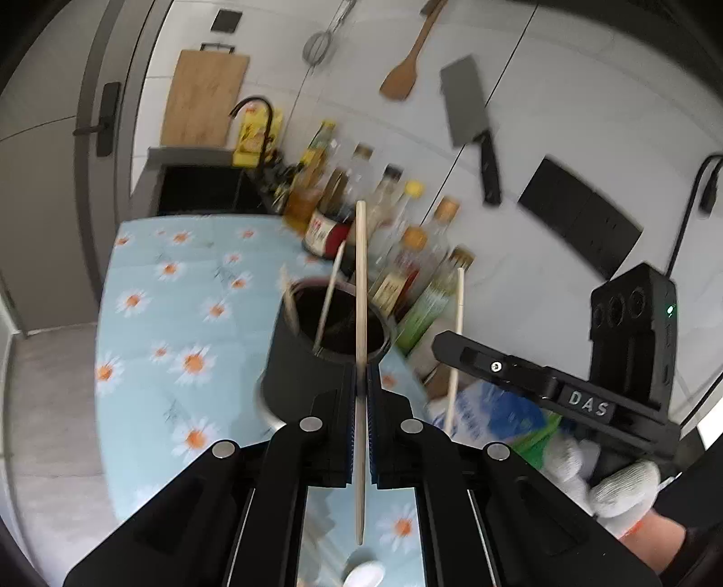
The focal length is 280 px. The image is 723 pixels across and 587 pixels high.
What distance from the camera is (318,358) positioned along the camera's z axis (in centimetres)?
21.0

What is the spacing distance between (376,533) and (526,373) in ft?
0.883

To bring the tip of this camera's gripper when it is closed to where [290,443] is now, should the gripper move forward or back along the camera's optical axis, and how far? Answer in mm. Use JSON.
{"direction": "back", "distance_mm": 60}

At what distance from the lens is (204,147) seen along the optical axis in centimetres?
77.5

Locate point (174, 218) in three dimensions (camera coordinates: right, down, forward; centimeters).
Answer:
(-42.9, -19.1, 50.7)

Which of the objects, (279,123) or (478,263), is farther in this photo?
(279,123)

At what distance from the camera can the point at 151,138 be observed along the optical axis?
0.636 m

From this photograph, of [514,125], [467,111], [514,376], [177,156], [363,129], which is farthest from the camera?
[177,156]

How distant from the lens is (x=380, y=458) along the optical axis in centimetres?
7.1

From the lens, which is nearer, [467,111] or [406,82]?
[467,111]

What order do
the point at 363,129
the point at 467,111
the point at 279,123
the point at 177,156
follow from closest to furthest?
the point at 467,111, the point at 363,129, the point at 177,156, the point at 279,123

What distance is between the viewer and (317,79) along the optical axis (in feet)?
2.357

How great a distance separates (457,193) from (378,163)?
0.720 feet

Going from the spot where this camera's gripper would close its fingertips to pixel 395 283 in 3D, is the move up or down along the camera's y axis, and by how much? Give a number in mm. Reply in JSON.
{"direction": "up", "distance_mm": 63}

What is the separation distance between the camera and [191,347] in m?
0.326

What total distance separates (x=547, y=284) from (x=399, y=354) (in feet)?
0.872

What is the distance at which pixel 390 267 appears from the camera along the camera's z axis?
16.27 inches

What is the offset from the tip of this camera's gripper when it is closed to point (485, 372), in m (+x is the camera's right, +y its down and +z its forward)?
(0.067, 0.003, 0.009)

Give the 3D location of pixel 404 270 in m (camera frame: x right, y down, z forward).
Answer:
(0.062, -0.049, 0.417)

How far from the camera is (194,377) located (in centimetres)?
29.9

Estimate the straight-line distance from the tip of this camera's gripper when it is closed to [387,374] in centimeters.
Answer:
31.6

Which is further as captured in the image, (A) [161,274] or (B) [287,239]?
(B) [287,239]

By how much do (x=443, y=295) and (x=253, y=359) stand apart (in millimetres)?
291

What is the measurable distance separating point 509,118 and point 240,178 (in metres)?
0.900

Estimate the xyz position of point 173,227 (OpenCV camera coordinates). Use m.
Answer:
(-0.407, -0.160, 0.483)

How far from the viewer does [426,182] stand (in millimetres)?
468

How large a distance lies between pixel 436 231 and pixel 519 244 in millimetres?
130
